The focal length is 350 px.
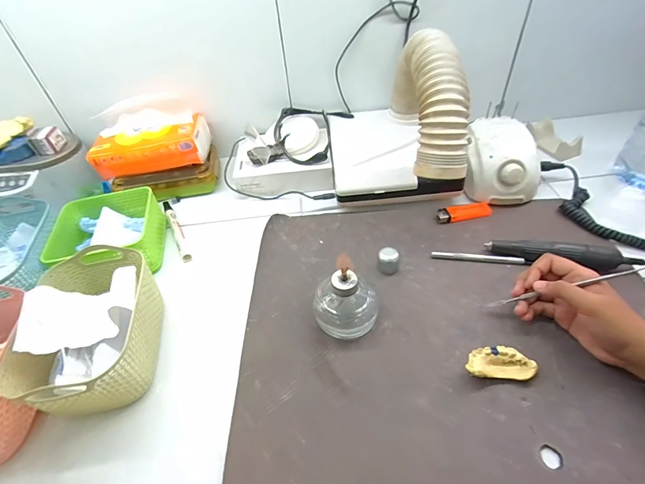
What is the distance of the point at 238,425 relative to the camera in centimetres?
34.8

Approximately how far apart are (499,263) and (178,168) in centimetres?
50.3

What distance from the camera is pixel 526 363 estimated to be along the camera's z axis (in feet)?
1.166

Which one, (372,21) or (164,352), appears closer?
(164,352)

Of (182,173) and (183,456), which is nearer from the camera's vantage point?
(183,456)

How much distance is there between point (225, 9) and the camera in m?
0.617

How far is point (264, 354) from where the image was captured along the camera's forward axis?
0.400 meters

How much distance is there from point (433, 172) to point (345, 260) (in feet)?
0.509

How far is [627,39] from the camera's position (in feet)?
1.781

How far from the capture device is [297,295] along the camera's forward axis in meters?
0.456

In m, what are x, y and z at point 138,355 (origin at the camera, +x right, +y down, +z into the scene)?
(-0.185, 0.113, 0.353)

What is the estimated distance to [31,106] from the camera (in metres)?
0.766

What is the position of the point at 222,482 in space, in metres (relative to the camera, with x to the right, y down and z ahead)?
(-0.088, 0.213, 0.312)

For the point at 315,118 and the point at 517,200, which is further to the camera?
the point at 315,118

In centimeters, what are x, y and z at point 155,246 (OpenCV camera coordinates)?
(-23.8, 0.6, 50.3)

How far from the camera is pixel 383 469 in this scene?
1.037 ft

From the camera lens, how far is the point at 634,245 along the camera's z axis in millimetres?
466

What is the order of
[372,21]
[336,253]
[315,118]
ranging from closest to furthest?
[336,253] → [372,21] → [315,118]

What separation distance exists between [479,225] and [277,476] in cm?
40.6

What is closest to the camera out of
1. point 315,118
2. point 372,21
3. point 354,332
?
point 354,332

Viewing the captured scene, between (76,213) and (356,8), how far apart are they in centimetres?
52.5

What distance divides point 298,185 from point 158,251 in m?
0.237

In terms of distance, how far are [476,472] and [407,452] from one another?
0.059m
